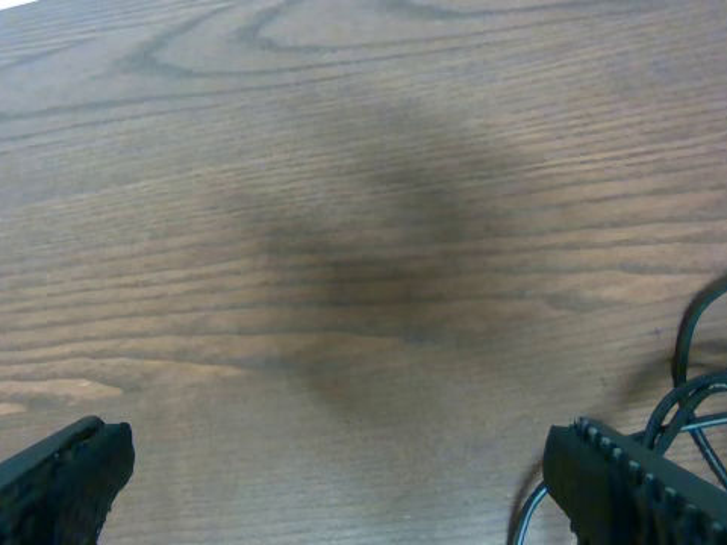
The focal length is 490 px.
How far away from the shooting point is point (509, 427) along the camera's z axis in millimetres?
245

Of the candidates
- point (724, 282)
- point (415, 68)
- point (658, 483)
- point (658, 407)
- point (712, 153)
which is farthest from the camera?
point (415, 68)

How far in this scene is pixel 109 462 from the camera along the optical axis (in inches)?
3.81

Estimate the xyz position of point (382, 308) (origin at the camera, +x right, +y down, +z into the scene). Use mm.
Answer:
(10, 20, 274)

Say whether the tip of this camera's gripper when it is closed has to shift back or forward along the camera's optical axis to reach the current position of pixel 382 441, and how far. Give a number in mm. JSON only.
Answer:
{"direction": "forward", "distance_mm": 154}

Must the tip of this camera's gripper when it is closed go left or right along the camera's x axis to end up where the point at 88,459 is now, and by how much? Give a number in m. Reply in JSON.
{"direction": "left", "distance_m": 0.046}

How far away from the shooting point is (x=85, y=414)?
27.0 centimetres

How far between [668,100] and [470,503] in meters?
0.26

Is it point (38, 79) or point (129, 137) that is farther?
point (38, 79)

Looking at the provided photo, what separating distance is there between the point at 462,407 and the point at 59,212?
28.7 cm

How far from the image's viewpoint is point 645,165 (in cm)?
28.9

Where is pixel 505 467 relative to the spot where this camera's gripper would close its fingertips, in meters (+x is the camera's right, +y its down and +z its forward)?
(0.073, 0.060, 0.144)

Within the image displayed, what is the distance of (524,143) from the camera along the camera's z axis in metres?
0.30

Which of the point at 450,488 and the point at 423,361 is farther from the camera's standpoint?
the point at 423,361

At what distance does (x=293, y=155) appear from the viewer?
0.32 m

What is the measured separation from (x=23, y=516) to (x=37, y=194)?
12.88 inches

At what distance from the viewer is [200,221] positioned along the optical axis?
0.31 meters

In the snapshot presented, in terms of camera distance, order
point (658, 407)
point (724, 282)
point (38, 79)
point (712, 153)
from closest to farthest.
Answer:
1. point (658, 407)
2. point (724, 282)
3. point (712, 153)
4. point (38, 79)

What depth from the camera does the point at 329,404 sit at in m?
0.26

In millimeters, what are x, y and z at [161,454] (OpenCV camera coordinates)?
(-108, 98, 257)

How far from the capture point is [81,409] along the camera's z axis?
271mm

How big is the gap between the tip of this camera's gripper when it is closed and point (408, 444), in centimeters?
16.3

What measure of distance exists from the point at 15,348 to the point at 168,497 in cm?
13.8

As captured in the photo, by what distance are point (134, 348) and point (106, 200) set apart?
0.357 feet

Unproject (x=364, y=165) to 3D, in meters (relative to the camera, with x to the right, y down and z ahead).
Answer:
(0.000, -0.067, 0.310)

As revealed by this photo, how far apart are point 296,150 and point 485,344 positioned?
0.556ft

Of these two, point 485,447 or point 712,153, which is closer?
point 485,447
